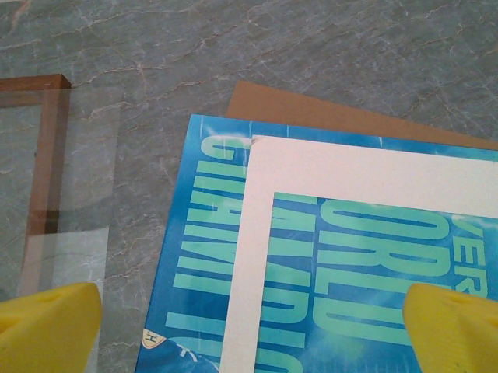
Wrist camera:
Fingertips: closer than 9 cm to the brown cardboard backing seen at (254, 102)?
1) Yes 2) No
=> 2)
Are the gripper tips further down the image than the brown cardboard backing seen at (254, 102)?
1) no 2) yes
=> 2)
